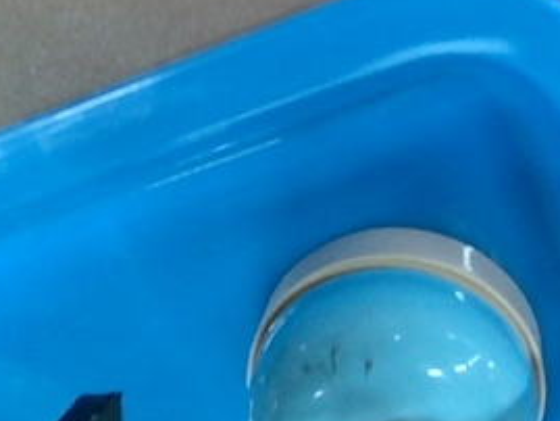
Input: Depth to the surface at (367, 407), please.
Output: 15.0 centimetres
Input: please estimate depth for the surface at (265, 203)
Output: 17.8 centimetres
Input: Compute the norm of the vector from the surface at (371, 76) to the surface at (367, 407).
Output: 6.0 centimetres
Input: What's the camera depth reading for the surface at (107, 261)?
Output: 19.2 centimetres
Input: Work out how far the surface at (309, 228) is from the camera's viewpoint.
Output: 17.8 centimetres
